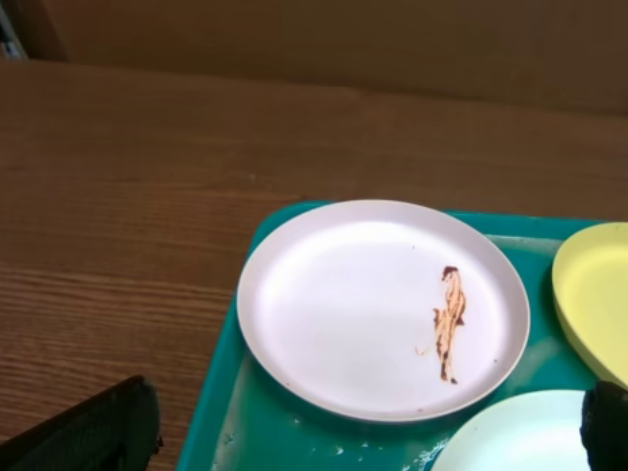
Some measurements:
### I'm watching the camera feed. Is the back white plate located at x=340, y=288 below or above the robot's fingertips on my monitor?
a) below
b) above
b)

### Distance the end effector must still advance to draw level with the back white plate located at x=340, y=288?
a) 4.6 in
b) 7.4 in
b)

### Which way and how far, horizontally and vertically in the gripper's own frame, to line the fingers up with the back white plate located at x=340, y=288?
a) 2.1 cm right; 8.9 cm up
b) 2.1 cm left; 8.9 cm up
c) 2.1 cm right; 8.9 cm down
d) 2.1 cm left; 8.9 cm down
d)

